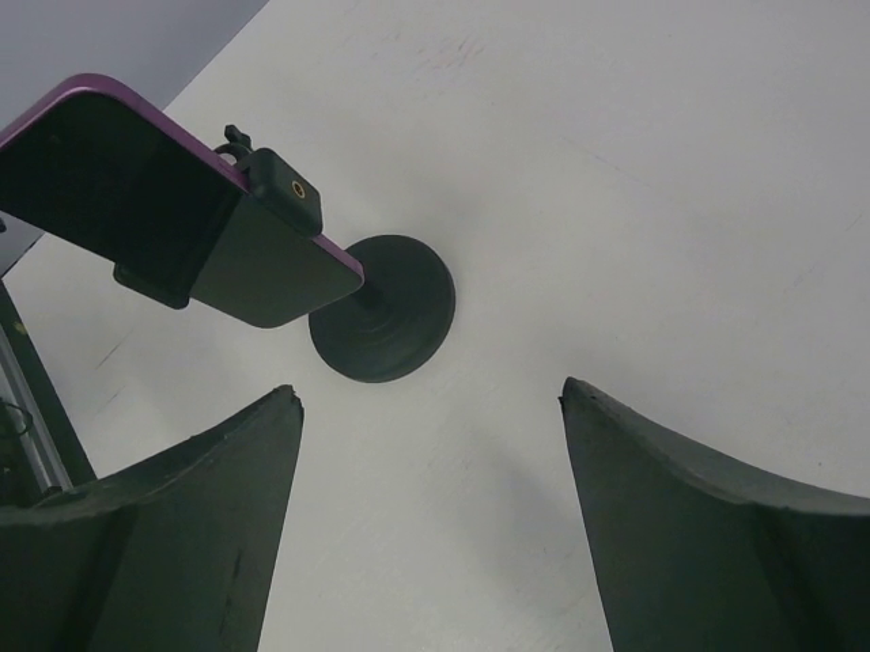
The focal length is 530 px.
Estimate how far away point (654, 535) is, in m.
0.088
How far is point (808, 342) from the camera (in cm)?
29.1
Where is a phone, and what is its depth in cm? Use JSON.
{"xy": [98, 169], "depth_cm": 18.0}
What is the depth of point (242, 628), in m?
0.104
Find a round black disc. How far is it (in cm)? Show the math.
Position in the image: (378, 333)
Edge pixels: (347, 377), (424, 244)
Apparent span = sqrt((424 - 347)**2 + (377 - 244)**2) = 154 px
True span ~ 11.0 cm
Depth = focal length * true span / apparent span = 530 * 11.0 / 154 = 37.9 cm
